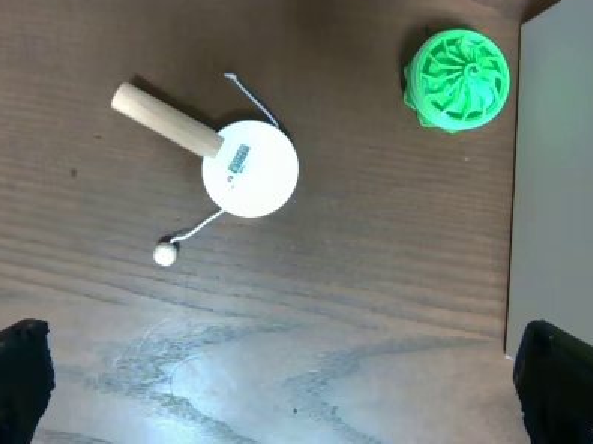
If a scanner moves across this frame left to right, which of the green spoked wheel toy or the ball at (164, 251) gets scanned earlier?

the ball

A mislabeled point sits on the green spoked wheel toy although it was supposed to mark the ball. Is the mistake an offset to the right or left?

right

